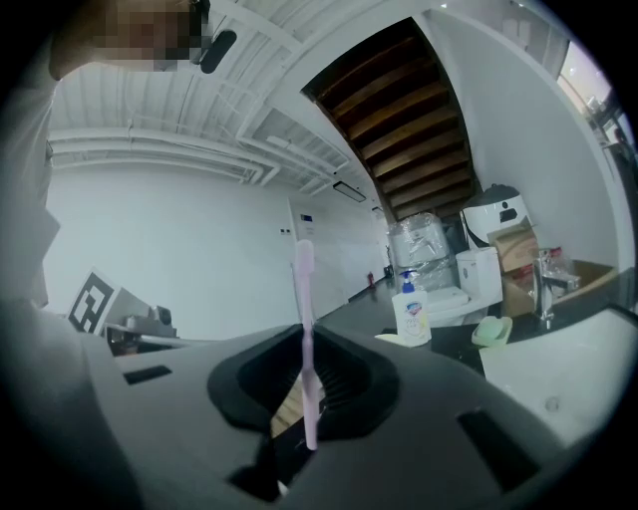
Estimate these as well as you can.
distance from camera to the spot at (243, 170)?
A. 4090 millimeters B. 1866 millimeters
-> B.
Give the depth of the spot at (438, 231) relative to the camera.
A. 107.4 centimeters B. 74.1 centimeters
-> A.
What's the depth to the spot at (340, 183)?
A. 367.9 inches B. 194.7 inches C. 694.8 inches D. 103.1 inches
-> D.
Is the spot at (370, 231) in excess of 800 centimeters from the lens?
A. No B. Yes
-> A.
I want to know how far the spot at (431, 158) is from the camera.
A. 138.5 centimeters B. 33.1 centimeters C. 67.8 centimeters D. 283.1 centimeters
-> A.
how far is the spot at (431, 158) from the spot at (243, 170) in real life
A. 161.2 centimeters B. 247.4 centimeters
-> B.
